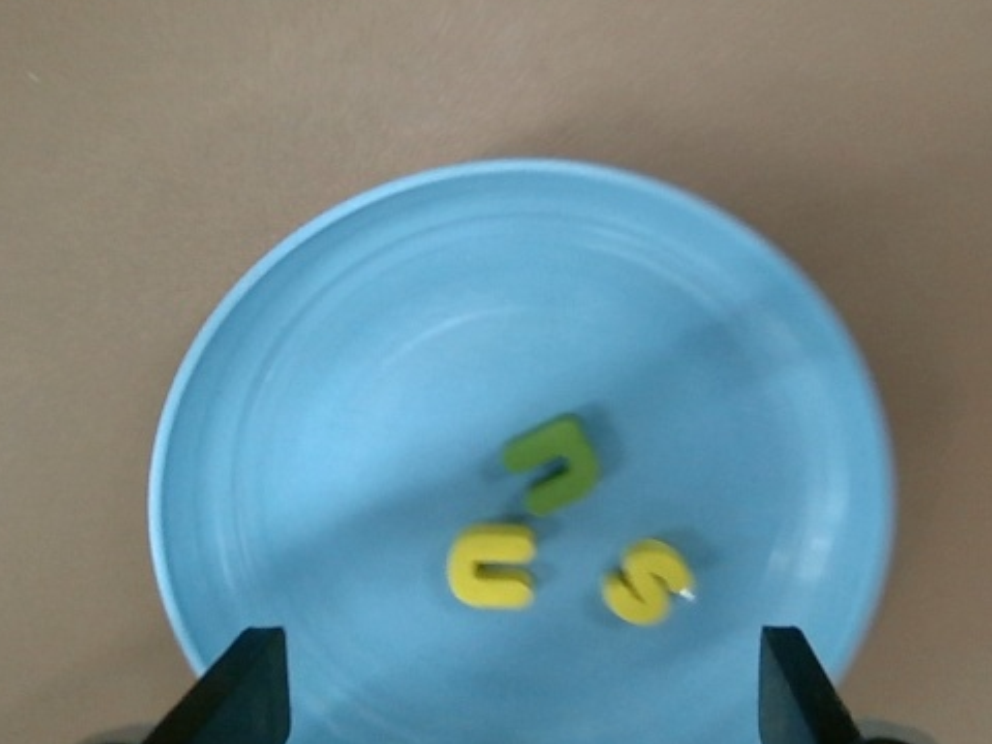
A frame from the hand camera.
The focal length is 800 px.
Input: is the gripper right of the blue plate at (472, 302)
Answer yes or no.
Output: yes
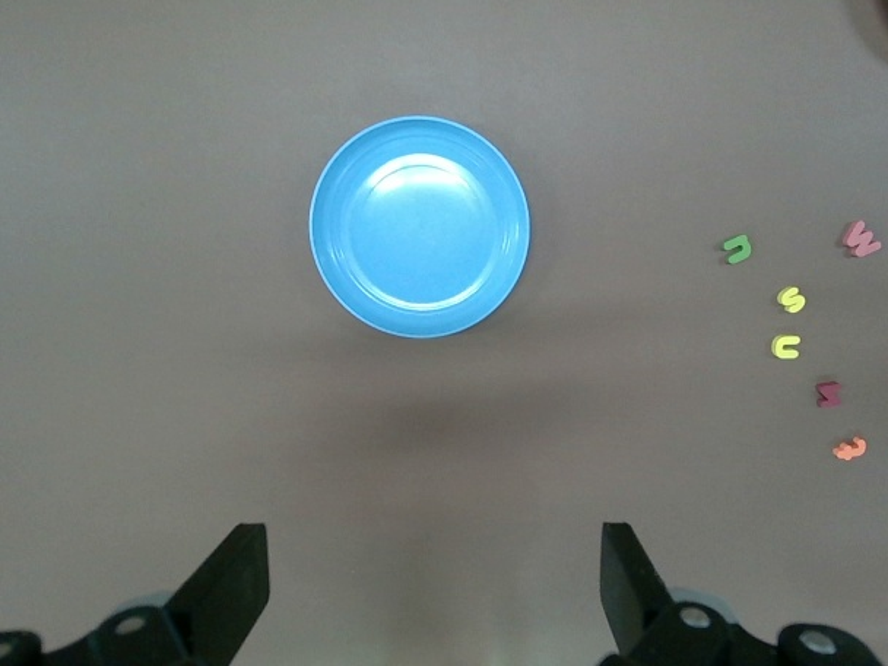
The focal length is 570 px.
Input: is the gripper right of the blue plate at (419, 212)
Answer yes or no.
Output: yes
